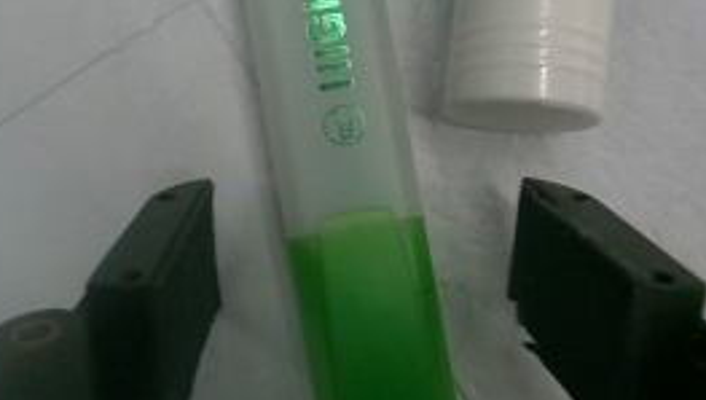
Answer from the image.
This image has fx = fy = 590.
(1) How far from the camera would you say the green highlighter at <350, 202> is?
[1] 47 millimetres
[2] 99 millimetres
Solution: [2] 99 millimetres
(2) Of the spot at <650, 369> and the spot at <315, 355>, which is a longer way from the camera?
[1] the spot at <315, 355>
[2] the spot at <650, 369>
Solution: [1] the spot at <315, 355>
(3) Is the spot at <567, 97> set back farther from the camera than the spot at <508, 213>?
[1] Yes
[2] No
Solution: [2] No
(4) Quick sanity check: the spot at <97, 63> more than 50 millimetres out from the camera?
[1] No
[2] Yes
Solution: [2] Yes
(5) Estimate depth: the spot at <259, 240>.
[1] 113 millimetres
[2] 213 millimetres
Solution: [1] 113 millimetres
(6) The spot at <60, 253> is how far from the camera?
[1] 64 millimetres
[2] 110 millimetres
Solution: [2] 110 millimetres
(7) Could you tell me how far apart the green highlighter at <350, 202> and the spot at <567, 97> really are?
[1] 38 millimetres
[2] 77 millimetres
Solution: [1] 38 millimetres
